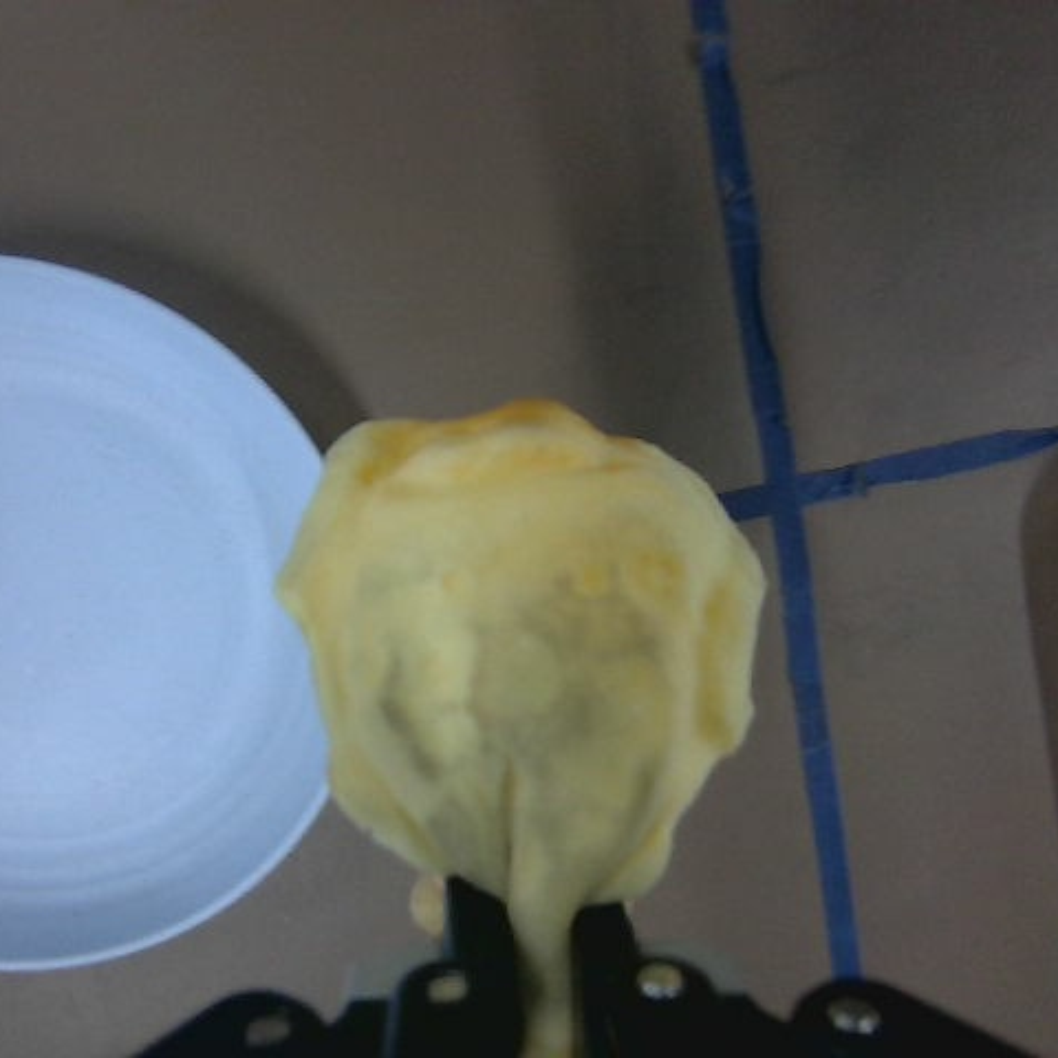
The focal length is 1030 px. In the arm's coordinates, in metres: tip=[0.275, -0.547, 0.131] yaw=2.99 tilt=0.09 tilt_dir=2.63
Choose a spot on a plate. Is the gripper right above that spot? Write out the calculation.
Plate: at (34, 743)
Where the gripper would land: (522, 898)
Gap right in the picture ≈ -0.119 m
Gap up in the picture ≈ -0.018 m, after correcting for the viewing angle (in raw pixels, the point is above the landing spot)
Picture right, in the arm's axes = (cos(yaw), sin(yaw)) = (cos(2.99), sin(2.99)) = (-0.989, 0.151)
Picture up, in the arm's axes = (-sin(yaw), cos(yaw)) = (-0.151, -0.989)
Move = gap right × picture right + gap up × picture up = -0.119 × (-0.989, 0.151) + (-0.018) × (-0.151, -0.989) = (0.120, 0.000) m
Target = tip + move = (0.275, -0.547) + (0.120, 0.000) = (0.395, -0.547) m
Length of the move = √(0.120² + 0.000²) = 0.120 m
Lined up (within 0.02 m)? 0.120 ≥ 0.02, so no
